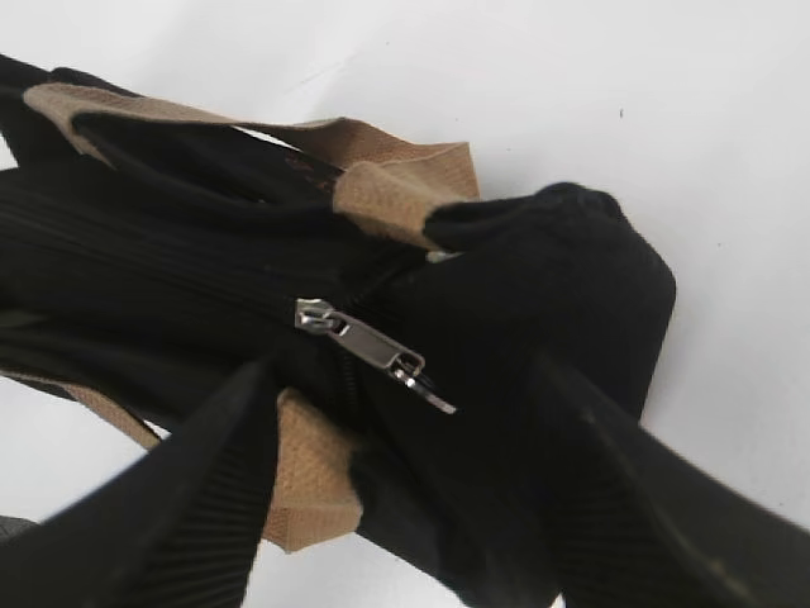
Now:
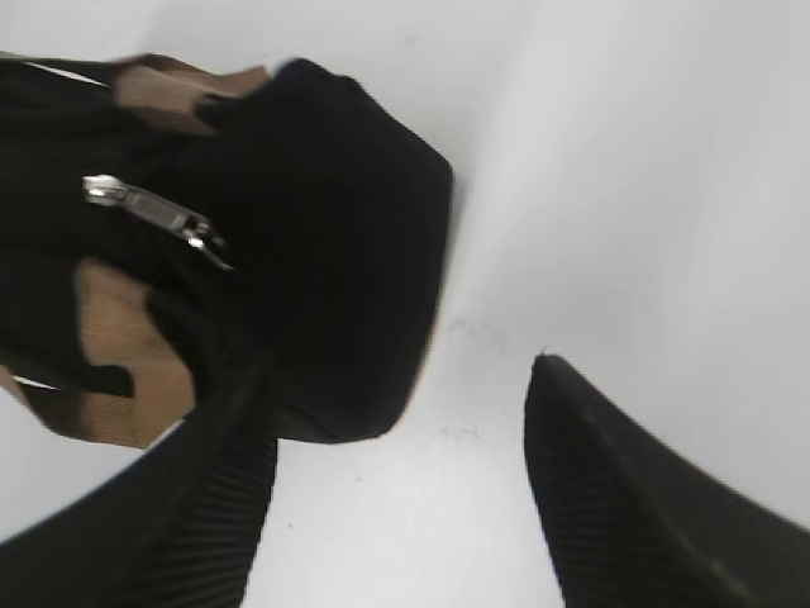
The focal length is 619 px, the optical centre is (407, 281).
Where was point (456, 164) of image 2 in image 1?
[673, 277]
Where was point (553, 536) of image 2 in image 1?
on the gripper
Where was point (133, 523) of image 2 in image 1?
on the gripper
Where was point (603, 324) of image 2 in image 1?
out of view
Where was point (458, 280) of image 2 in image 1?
[660, 417]
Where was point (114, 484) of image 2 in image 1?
on the gripper
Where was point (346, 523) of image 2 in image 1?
out of view
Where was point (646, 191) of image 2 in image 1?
out of view
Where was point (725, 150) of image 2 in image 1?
out of view
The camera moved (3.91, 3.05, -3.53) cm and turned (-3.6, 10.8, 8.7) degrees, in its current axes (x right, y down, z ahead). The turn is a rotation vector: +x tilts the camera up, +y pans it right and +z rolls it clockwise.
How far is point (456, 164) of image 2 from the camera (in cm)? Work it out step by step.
Same point in image 1: (673, 277)
Lens distortion: small
Corrected for the turn = (673, 277) rotated by (3.6, -10.8, -8.7) degrees = (539, 210)
Disparity in x = 539 - 456 = 83 px
Pixels from centre = 539 - 407 = 132 px
Depth = (focal length * move right - pixels from centre * move ahead) / disparity = (619 * 3.91 - 132 * (-3.53)) / 83 = (2420.29 - (-465.96)) / 83 = 2886.25 / 83 = 34.8 cm
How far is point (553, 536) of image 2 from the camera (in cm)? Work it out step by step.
Same point in image 1: it moves with the camera, so can't triangulate
Depth by eye ≈ 10.5 cm
